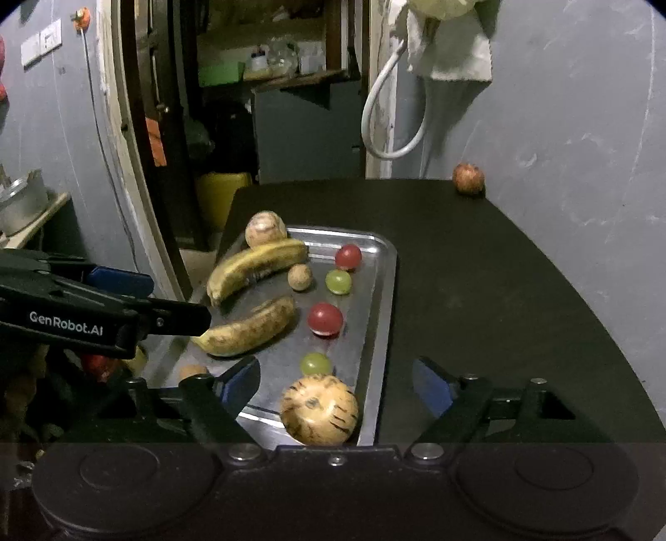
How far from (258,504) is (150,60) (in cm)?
169.2

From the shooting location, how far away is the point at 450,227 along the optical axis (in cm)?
45.6

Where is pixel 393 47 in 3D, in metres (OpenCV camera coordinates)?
(0.143, -0.611, 0.618)

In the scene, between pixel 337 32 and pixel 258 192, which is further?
pixel 337 32

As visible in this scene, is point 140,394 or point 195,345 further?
point 195,345

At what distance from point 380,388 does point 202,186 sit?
1702 millimetres

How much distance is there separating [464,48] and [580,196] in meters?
0.364

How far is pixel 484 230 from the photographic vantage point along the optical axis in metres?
0.453

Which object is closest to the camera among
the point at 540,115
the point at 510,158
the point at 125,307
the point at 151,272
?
the point at 125,307

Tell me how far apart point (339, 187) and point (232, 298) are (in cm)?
31.9

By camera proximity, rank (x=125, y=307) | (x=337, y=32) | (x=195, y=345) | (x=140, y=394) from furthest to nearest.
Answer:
(x=337, y=32)
(x=195, y=345)
(x=125, y=307)
(x=140, y=394)

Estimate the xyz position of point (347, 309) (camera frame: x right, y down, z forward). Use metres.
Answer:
(0.010, 0.025, 0.322)

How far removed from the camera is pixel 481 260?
0.392 m

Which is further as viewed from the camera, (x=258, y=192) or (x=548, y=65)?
(x=258, y=192)

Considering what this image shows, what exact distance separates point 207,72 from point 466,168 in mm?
1747

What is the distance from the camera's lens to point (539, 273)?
37.2cm

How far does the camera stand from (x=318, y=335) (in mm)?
297

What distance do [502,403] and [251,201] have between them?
50.7 centimetres

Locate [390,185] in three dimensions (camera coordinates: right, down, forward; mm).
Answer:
(100, -192, 571)

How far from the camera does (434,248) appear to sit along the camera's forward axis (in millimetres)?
412

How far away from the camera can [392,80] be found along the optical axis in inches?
26.62

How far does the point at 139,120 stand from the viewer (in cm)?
69.0

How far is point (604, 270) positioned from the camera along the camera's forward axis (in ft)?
0.961
